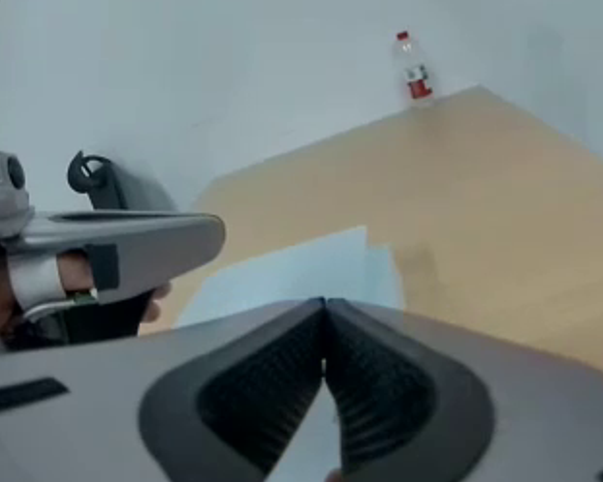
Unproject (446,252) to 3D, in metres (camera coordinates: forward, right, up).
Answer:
(0.329, 0.170, -0.020)

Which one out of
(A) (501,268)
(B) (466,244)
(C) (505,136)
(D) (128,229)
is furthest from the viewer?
(C) (505,136)

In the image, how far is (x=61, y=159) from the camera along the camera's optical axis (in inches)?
51.65

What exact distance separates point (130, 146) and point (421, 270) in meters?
1.26

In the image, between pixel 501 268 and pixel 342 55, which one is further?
pixel 342 55

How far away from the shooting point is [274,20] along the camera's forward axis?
71.1 cm

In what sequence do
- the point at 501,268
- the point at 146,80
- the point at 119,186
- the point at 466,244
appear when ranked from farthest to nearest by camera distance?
the point at 119,186
the point at 146,80
the point at 466,244
the point at 501,268

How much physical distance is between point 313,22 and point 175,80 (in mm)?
545

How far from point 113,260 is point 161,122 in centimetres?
111.4

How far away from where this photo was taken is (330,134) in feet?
2.99

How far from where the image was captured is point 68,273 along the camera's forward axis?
11.5 cm

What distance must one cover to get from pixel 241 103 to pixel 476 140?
2.465 feet

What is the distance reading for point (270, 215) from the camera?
631 millimetres

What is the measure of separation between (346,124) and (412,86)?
249mm

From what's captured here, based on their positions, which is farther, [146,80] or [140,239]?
[146,80]

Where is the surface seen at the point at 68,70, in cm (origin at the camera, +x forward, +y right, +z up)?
(97.7, -106.7, 66.8)

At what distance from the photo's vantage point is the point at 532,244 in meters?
0.27

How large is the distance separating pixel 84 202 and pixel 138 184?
1.526 feet

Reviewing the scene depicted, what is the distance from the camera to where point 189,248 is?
160mm

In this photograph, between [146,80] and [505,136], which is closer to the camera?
[505,136]

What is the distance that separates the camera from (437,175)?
46.0 cm

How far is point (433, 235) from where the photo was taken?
1.187 feet

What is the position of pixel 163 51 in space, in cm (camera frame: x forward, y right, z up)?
(84.5, -51.2, 63.6)
